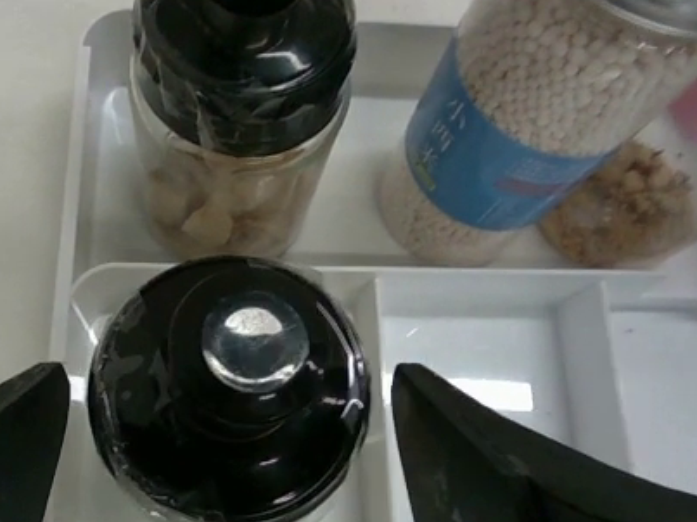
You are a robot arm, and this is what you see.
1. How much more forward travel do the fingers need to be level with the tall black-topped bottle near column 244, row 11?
about 6.6 cm
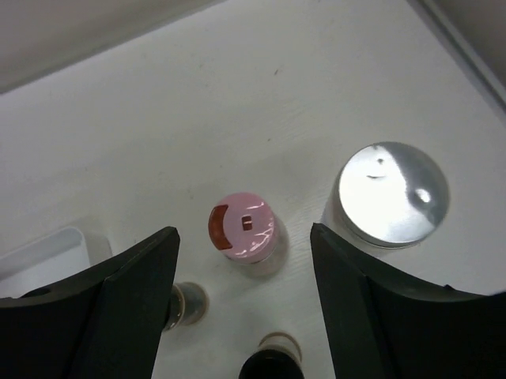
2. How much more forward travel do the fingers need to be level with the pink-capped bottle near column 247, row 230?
about 3.4 cm
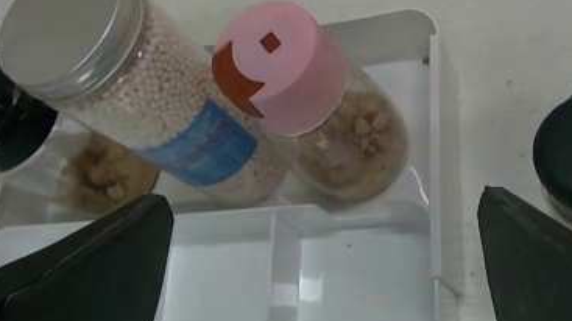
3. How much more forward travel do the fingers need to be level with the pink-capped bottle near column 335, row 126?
about 8.8 cm
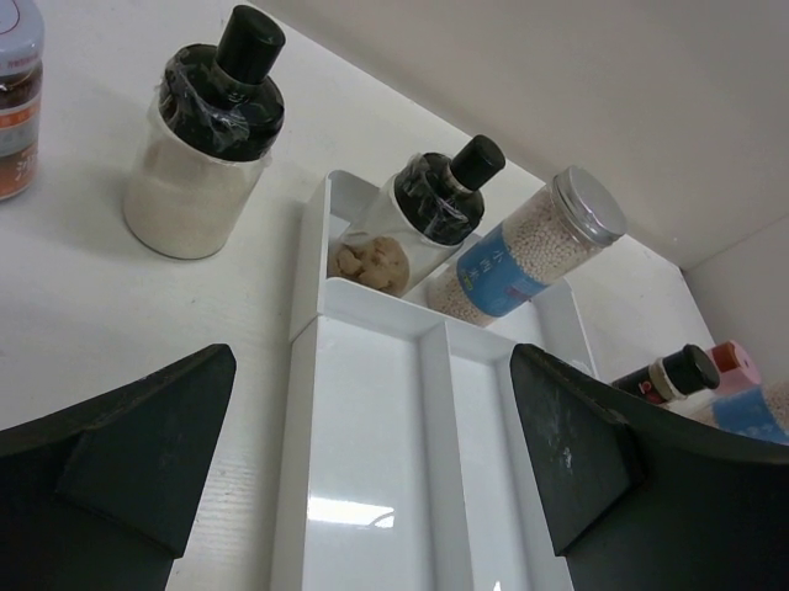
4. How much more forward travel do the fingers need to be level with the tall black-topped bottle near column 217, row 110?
about 12.3 cm
